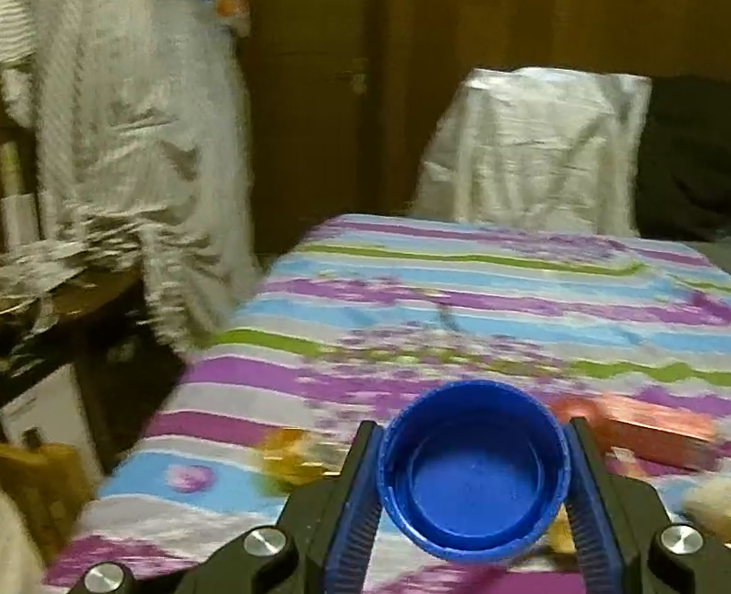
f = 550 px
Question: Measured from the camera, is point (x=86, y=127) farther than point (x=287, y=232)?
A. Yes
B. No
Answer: B.

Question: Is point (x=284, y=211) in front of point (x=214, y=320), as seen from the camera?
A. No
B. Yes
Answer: A.

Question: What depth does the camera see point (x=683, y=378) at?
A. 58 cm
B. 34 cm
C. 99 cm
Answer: A.

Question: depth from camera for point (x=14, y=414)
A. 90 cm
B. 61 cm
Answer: A.

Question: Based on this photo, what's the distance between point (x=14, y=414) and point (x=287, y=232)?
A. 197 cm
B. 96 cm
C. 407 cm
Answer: A.

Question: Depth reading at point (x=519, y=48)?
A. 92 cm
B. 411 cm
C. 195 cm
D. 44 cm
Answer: C.

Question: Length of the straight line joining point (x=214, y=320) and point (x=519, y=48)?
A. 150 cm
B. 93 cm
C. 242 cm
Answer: A.

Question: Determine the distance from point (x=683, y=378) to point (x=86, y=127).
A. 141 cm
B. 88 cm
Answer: A.

